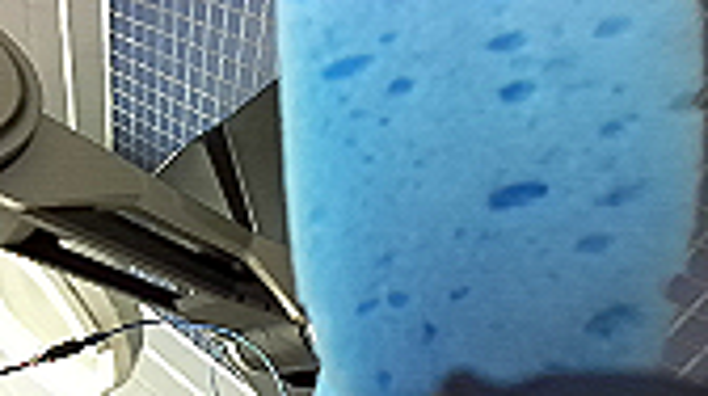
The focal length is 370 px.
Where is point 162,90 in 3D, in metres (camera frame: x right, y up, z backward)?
(-0.490, 0.299, -0.989)

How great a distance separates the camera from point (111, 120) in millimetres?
1146

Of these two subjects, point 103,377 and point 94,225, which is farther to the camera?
point 103,377

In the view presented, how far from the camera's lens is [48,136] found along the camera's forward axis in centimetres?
27.1

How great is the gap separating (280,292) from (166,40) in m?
0.838

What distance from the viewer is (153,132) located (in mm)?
1064

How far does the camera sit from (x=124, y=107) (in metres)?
1.097

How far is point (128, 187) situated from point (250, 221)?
11.09 inches

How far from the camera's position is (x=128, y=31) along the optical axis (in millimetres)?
988

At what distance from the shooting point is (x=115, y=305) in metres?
0.673

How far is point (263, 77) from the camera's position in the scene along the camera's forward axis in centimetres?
81.4

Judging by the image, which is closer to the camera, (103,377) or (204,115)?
(103,377)

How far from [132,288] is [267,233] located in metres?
0.215

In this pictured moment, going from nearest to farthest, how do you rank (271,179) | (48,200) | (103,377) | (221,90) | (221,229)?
(48,200)
(221,229)
(271,179)
(103,377)
(221,90)

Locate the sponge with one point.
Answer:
(474, 191)

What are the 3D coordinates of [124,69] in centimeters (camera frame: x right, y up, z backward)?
(-62.6, 37.6, -104.3)

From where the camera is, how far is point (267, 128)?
1.786 ft

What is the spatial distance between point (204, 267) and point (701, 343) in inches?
29.73
